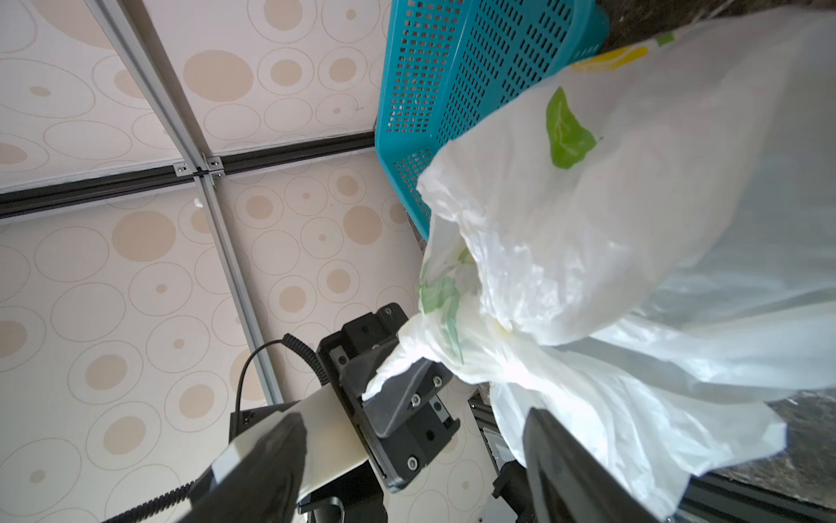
closer to gripper tips (the green leaf located at [558, 118], the plastic bag located at [584, 197]): the plastic bag
